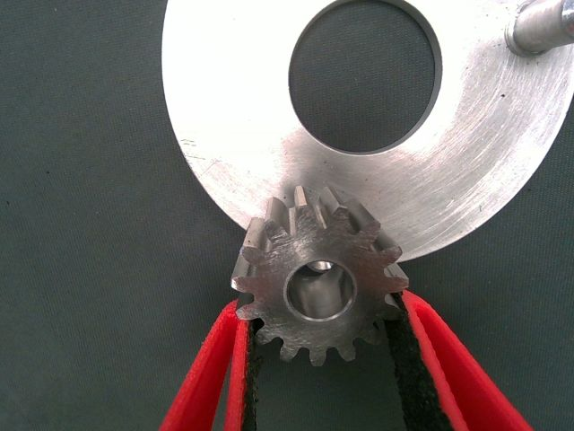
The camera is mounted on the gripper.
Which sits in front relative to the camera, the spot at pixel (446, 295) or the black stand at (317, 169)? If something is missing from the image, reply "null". null
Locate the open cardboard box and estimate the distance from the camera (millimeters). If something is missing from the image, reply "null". null
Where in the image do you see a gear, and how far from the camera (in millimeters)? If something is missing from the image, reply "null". (318, 283), 91 mm
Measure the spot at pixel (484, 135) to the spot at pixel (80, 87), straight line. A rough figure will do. approx. 146 mm
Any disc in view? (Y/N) Y
